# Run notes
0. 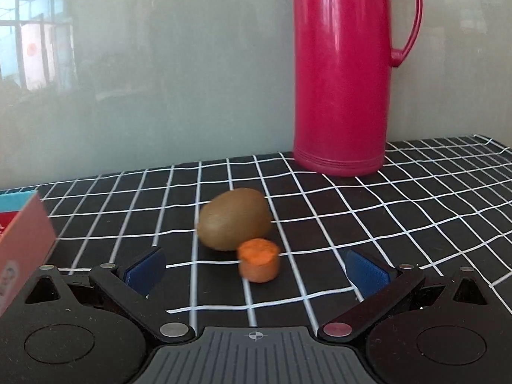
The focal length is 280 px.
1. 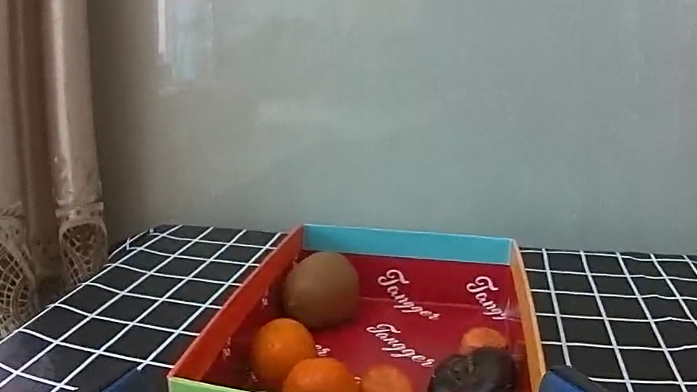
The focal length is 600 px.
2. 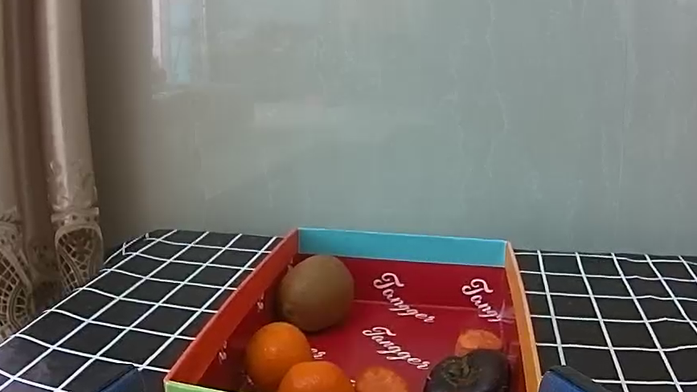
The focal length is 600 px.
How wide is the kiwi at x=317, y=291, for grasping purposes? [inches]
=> 2.2 in
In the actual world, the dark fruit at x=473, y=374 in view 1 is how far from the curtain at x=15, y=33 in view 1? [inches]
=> 23.2 in
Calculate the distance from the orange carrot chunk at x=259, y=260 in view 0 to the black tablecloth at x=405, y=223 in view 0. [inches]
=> 6.2 in
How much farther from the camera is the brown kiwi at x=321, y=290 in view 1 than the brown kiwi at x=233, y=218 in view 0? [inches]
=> 8.0 in
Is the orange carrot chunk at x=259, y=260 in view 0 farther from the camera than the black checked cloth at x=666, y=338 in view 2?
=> Nope
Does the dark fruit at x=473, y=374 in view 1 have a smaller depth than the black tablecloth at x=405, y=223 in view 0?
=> Nope
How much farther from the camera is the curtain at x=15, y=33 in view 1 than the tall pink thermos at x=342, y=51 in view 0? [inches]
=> 11.5 in
